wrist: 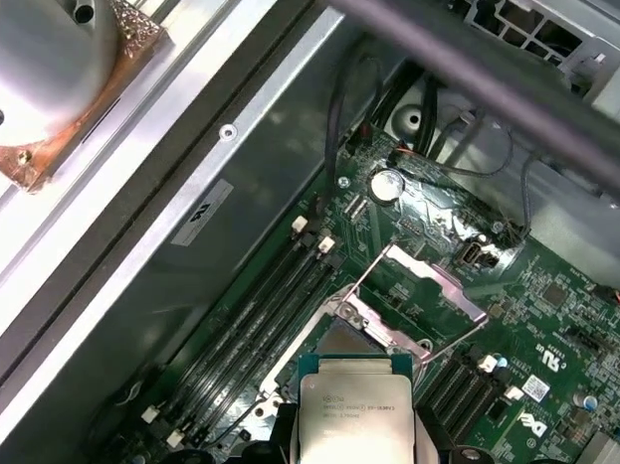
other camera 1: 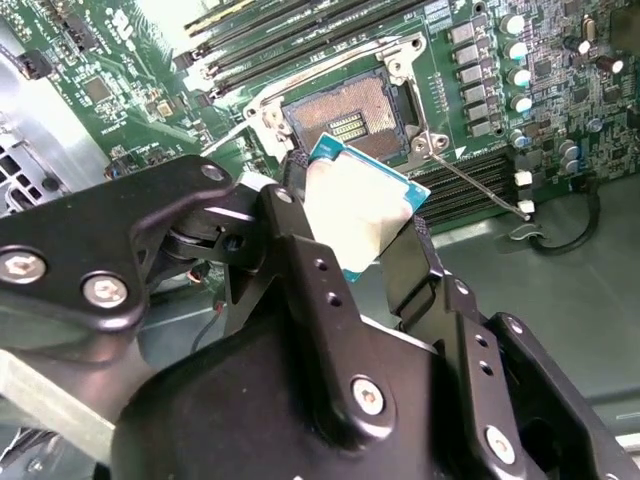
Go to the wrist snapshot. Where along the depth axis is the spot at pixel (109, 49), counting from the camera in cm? Approx. 28.7 cm.
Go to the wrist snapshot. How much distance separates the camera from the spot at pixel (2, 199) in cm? Approx. 29.2 cm.
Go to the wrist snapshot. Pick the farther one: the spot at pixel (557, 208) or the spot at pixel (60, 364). The spot at pixel (557, 208).
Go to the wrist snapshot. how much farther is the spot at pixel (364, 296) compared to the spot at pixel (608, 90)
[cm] Approx. 7.6 cm.
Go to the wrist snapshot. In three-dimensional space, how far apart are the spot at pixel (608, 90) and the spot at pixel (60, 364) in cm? Approx. 23.0 cm.
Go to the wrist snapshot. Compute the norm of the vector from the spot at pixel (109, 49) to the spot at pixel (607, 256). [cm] Approx. 37.6 cm.
